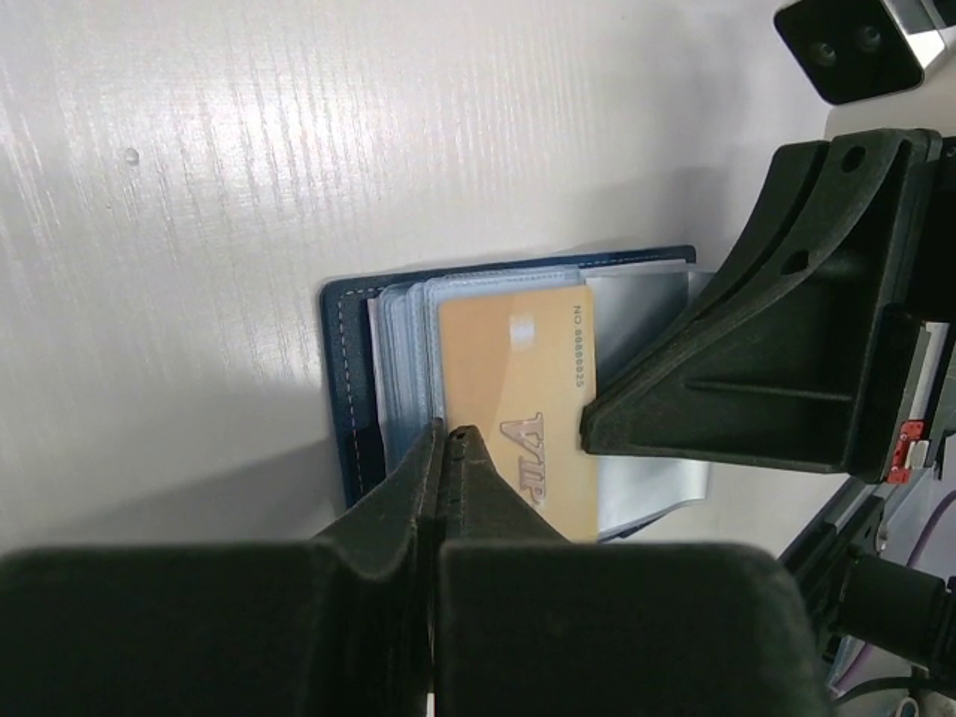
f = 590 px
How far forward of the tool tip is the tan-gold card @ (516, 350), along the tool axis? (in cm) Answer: That'd be 2.3 centimetres.
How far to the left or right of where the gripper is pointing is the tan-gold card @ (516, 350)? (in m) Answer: Looks like 0.016 metres right.
